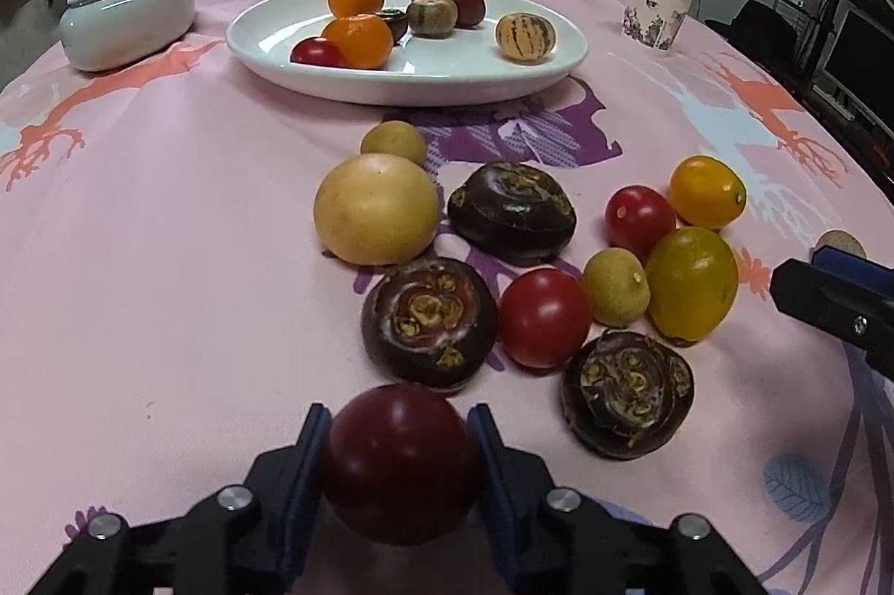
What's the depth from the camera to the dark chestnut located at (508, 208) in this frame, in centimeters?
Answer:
about 15.3 centimeters
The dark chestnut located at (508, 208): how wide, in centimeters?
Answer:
about 4.4 centimeters
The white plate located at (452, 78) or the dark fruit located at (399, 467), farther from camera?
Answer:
the white plate
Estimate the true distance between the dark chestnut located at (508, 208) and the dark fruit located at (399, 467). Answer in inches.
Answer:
about 4.0 inches
